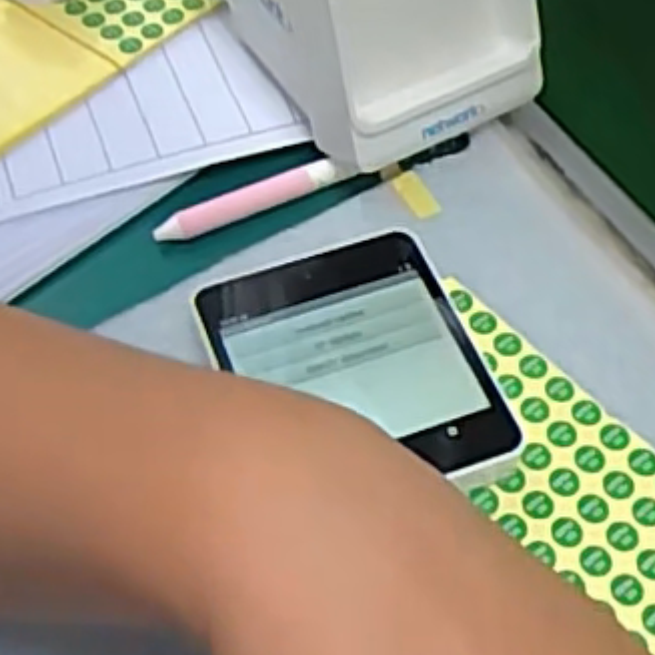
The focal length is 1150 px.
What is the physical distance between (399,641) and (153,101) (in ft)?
1.01

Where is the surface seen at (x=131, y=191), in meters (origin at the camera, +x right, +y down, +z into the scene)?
(-0.075, -0.052, 0.436)

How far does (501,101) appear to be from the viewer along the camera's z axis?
0.45 m

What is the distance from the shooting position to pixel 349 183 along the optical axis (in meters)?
0.45

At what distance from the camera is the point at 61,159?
441 millimetres

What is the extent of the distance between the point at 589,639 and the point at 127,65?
0.33 metres

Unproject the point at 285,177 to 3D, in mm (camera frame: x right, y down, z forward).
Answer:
(-16, -59, 444)

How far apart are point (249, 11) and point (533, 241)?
0.496 ft

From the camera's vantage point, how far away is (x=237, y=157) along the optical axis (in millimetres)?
450

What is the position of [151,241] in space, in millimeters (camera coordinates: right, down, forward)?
(-66, -33, 430)

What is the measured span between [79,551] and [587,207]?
280mm

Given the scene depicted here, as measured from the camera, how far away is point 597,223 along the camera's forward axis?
0.45 metres

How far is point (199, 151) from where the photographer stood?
0.45 metres

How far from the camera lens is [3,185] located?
1.420 ft

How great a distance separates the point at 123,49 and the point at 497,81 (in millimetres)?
158

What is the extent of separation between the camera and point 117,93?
464 millimetres

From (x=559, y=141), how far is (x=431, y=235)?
7.5 centimetres

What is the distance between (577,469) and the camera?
377 millimetres
